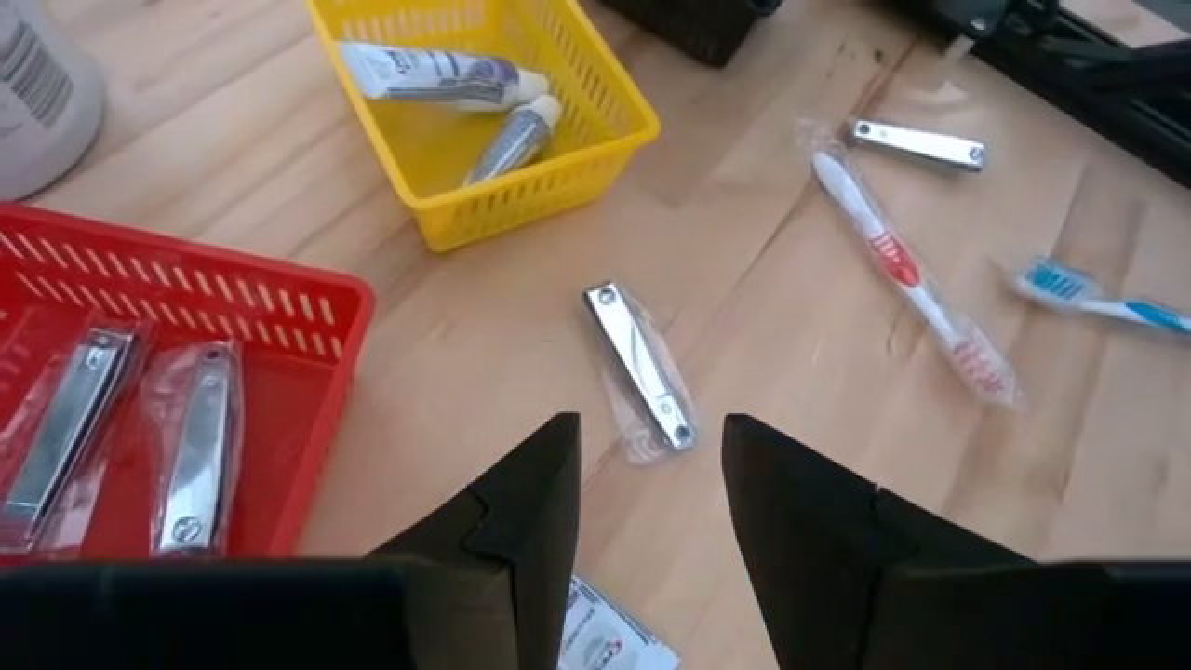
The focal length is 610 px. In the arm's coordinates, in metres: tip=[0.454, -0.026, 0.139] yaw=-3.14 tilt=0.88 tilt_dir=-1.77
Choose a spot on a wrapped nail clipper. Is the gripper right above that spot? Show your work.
Wrapped nail clipper: at (633, 365)
Where the gripper would land: (545, 563)
Offset right in the picture: about 0.031 m
Offset up in the picture: about 0.080 m
Picture right, in the arm's axes = (cos(yaw), sin(yaw)) = (cos(-3.14), sin(-3.14)) = (-1.000, -0.002)
Picture up, in the arm's axes = (-sin(yaw), cos(yaw)) = (0.002, -1.000)
Move = offset right * picture right + offset up * picture up = 0.031 * (-1.000, -0.002) + 0.080 * (0.002, -1.000) = (-0.031, -0.080) m
Goal = tip + move = (0.454, -0.026) + (-0.031, -0.080) = (0.423, -0.106) m
Length of the move = sqrt((-0.031)^2 + (-0.080)^2) = 0.086 m
Lined up (within 0.02 m)? 0.086 >= 0.02, so no
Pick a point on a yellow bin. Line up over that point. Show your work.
Yellow bin: at (488, 114)
Where the gripper would land: (545, 563)
Offset right in the picture: about -0.042 m
Offset up in the picture: about 0.211 m
Picture right, in the arm's axes = (cos(yaw), sin(yaw)) = (cos(-3.14), sin(-3.14)) = (-1.000, -0.002)
Picture up, in the arm's axes = (-sin(yaw), cos(yaw)) = (0.002, -1.000)
Move = offset right * picture right + offset up * picture up = -0.042 * (-1.000, -0.002) + 0.211 * (0.002, -1.000) = (0.042, -0.211) m
Goal = tip + move = (0.454, -0.026) + (0.042, -0.211) = (0.496, -0.237) m
Length of the move = sqrt(0.042^2 + (-0.211)^2) = 0.215 m
Already lined up (within 0.02 m)? 0.215 >= 0.02, so no
